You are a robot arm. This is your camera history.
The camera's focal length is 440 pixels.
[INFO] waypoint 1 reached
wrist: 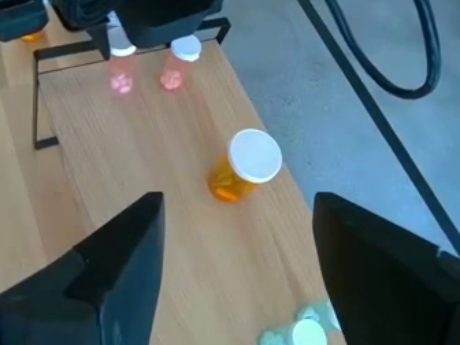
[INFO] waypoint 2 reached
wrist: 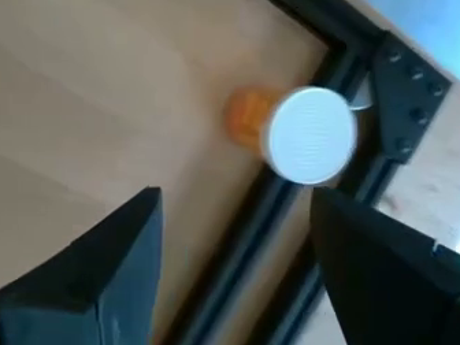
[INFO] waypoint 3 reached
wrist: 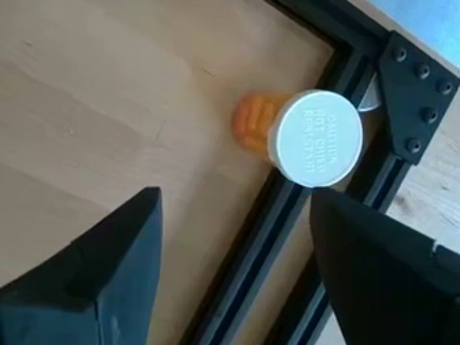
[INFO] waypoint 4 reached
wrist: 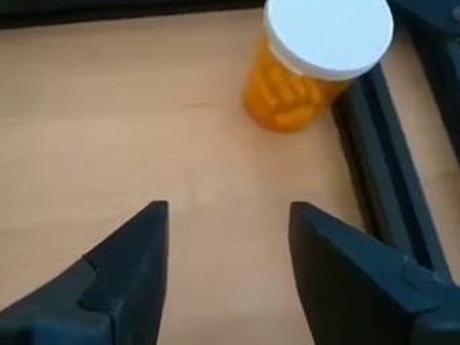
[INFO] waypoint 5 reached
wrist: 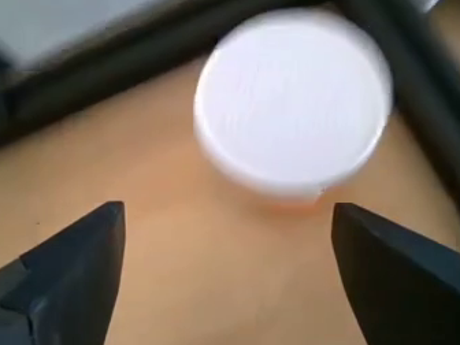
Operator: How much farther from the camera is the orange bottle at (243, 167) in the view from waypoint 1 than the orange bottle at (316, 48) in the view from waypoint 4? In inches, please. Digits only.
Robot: 7.6
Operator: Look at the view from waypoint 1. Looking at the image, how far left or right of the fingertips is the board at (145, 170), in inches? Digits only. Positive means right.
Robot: -1.9
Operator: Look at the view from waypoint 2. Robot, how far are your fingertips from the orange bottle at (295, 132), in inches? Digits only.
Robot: 4.0
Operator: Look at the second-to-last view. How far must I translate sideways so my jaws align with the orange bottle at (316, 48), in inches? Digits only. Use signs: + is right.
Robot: 1.3
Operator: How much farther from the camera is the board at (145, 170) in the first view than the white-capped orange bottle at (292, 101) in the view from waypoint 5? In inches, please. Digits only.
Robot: 11.2
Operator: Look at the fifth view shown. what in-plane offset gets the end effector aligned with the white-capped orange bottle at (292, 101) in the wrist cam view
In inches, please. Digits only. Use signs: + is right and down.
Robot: (0.6, -1.1)
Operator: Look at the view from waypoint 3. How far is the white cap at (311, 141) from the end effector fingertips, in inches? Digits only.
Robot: 4.1
